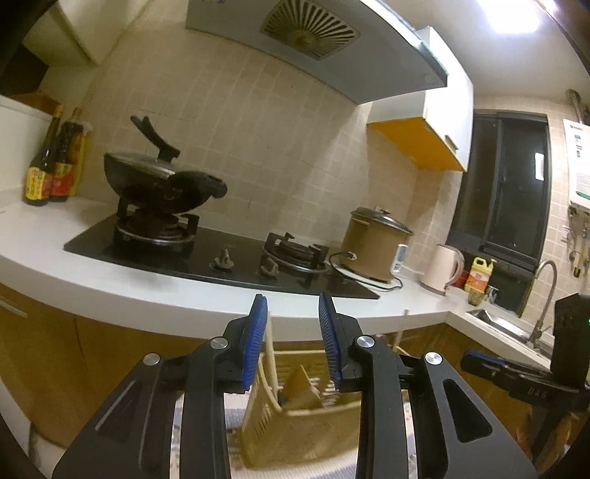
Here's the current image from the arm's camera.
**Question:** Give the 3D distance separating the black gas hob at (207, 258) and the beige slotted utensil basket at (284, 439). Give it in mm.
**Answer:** I get 380 mm.

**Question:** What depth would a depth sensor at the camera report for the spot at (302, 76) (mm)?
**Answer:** The spot at (302, 76) sits about 783 mm away.

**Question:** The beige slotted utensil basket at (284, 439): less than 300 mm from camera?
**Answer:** Yes

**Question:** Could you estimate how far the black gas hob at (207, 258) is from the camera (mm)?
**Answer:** Roughly 448 mm from the viewpoint.

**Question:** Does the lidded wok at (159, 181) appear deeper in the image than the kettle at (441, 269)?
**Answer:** No

